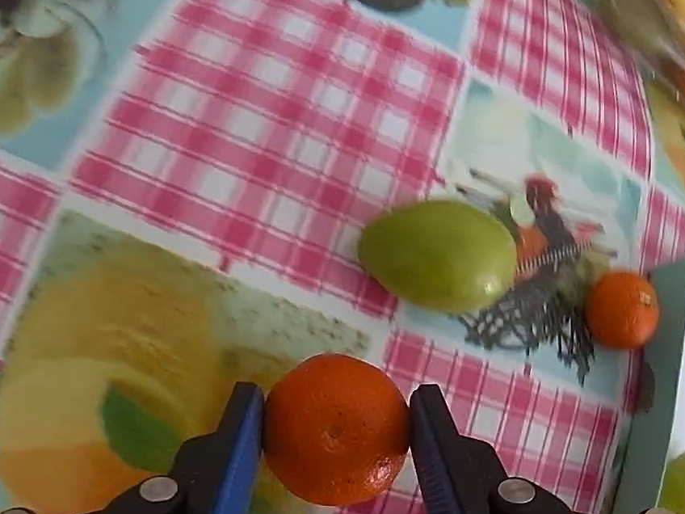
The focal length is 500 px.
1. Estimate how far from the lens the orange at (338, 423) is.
108 millimeters, roughly.
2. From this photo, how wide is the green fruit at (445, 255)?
Something like 34 millimeters.
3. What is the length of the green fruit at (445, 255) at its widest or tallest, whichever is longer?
I'd put the green fruit at (445, 255) at 52 millimeters.
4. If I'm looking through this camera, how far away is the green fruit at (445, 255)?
The depth is 146 millimeters.
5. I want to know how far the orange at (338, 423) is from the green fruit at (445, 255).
I get 63 millimeters.
